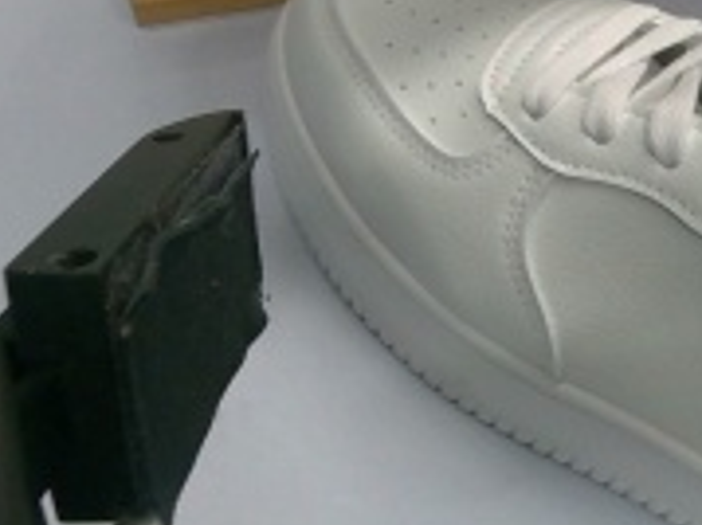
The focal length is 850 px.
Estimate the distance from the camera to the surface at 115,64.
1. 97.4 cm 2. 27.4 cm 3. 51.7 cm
2.
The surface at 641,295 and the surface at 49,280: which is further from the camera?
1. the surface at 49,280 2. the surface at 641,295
2.
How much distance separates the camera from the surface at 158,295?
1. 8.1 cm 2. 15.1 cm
1.
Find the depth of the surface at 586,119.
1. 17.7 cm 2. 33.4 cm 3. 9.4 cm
1.
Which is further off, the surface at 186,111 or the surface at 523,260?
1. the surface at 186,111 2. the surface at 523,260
1.
